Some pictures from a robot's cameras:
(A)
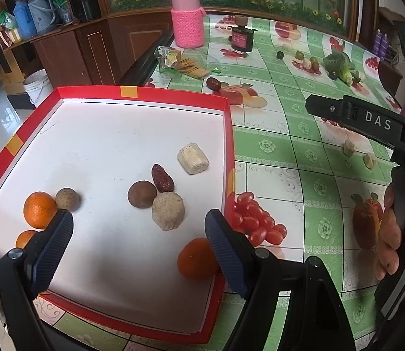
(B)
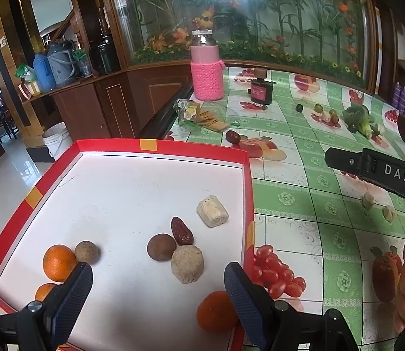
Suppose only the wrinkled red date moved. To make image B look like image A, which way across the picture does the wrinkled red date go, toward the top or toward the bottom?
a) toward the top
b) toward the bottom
a
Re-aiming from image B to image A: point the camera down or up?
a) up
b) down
b
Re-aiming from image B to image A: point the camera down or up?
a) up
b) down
b
